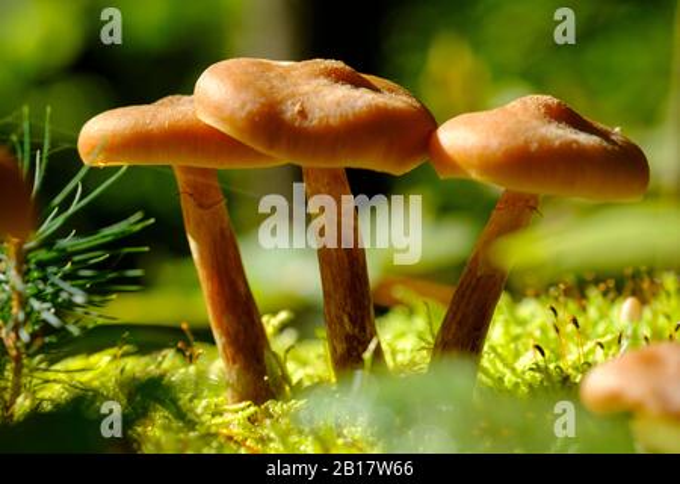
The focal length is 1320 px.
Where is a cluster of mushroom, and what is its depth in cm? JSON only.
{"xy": [324, 150], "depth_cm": 25.2}
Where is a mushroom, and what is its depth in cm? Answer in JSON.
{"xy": [324, 150], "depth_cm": 25.2}
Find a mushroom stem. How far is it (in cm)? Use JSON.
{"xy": [225, 285], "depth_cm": 30.5}
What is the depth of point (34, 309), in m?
0.267
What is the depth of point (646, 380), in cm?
21.6
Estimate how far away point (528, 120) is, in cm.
25.4
